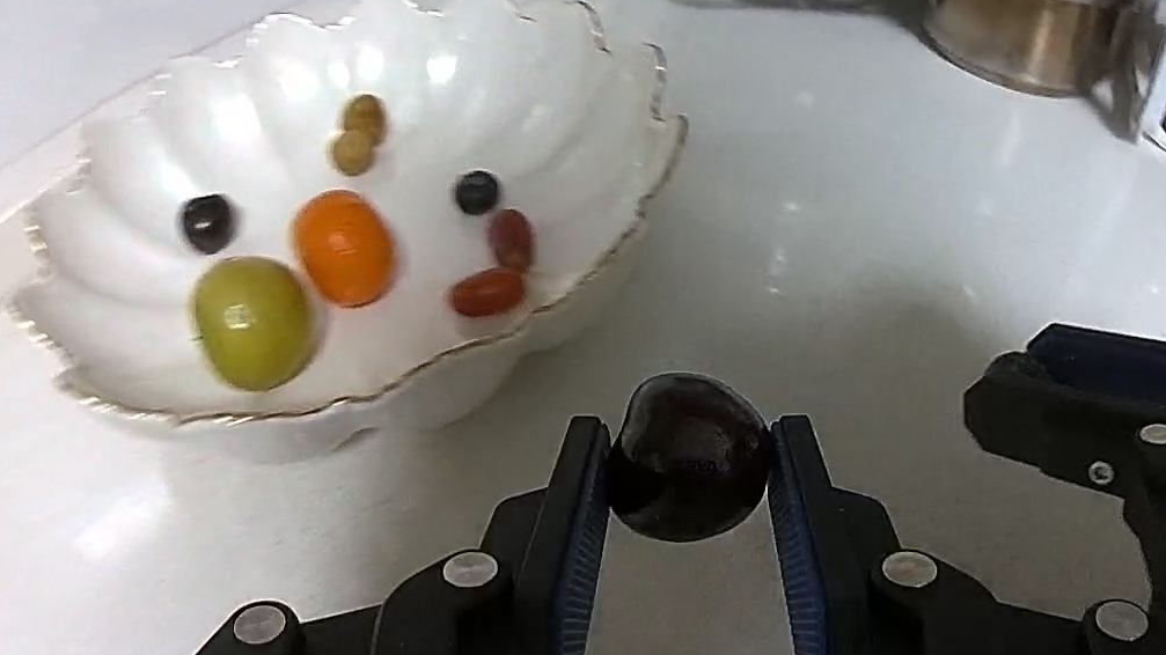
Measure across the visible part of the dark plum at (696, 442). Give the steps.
Physical size ≈ 2.9 cm
Edge pixels: (668, 541), (714, 380)
Apparent size = sqrt((714 - 668)^2 + (541 - 380)^2) = 167 px
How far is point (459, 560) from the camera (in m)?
0.079
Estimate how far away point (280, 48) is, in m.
0.330
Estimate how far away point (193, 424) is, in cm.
14.9
